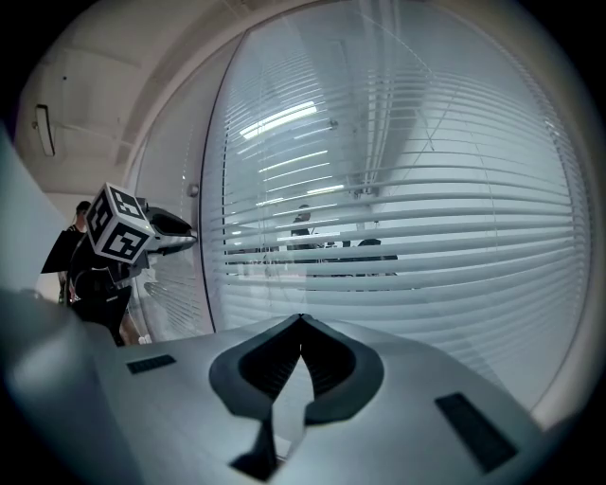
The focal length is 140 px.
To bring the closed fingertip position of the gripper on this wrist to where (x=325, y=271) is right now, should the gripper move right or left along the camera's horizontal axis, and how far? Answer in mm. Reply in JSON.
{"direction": "right", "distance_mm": 38}

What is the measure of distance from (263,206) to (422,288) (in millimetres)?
264

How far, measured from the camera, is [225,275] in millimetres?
269

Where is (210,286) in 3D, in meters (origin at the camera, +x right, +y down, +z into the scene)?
(-0.208, 0.099, 0.284)

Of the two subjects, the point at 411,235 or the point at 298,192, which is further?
the point at 298,192

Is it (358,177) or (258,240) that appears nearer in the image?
(358,177)

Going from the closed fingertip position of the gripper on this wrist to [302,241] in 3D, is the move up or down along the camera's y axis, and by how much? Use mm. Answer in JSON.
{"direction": "up", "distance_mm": 56}

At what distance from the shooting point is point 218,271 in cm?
27.6

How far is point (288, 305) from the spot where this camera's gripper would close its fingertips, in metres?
0.12

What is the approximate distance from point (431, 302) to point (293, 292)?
0.20 metres

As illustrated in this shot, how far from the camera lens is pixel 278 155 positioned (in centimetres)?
22.4

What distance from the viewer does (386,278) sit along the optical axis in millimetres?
164

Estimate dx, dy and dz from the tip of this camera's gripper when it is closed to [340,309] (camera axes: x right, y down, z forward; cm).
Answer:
(5.9, 4.0, 7.9)

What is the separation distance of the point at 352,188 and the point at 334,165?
46 millimetres

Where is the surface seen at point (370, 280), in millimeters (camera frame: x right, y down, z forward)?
(88, 49, 172)

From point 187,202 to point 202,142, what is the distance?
171 mm

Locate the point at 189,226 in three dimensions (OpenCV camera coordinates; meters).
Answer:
(-0.250, -0.036, 0.268)

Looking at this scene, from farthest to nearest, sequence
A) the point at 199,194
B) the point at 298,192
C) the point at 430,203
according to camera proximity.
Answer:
1. the point at 199,194
2. the point at 298,192
3. the point at 430,203

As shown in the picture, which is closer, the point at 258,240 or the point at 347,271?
the point at 347,271

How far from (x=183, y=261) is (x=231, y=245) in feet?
0.66

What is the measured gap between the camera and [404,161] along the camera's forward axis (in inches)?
6.15

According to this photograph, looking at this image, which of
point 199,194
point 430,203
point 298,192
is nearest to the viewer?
point 430,203

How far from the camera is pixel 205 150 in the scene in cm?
28.9

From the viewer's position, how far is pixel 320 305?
19.7 cm

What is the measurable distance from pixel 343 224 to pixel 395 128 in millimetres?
170

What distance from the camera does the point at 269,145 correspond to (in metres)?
0.23

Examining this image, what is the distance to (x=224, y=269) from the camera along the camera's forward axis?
26.9 centimetres
